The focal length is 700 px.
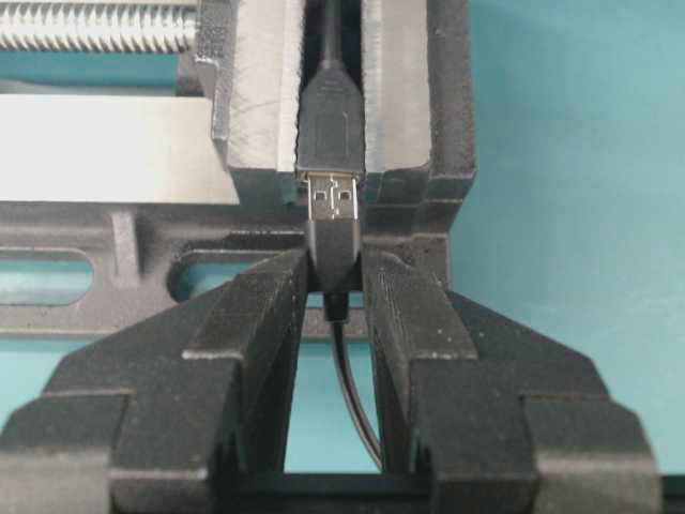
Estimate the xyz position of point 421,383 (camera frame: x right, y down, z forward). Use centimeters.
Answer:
(1.0, 1.5, 8.6)

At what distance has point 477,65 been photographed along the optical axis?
0.255 m

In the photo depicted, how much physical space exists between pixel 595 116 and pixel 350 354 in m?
0.128

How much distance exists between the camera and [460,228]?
0.766ft

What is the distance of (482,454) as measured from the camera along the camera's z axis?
0.236ft

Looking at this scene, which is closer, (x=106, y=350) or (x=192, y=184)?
(x=106, y=350)

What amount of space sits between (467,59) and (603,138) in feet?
0.269

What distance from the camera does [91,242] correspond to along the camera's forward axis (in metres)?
0.206

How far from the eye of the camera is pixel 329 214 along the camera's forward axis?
170 mm

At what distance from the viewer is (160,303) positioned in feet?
0.662

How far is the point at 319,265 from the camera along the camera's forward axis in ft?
0.546

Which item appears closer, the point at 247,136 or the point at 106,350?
the point at 106,350

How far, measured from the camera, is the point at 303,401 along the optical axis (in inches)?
8.17

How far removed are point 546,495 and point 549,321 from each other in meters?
0.161

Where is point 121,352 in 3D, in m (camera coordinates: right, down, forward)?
(-0.029, 0.012, 0.092)

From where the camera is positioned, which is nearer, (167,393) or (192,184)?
(167,393)

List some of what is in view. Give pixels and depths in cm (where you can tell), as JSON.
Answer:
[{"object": "vise", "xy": [450, 129], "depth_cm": 18.7}, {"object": "fixed female connector", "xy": [330, 122], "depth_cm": 18.2}, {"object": "USB cable", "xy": [337, 252]}]

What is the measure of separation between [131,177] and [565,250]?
141 millimetres
